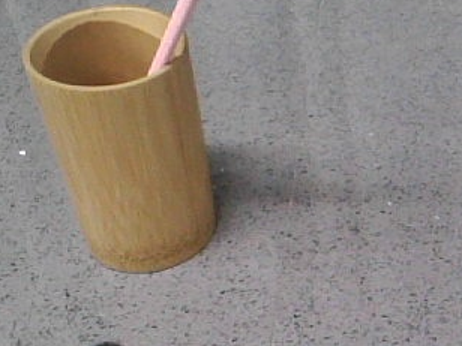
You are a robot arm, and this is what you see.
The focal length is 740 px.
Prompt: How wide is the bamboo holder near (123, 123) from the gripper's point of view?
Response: 7.4 cm.

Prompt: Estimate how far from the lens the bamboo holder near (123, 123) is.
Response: 35.0 cm.

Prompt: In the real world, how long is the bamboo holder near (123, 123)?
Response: 14.7 cm.

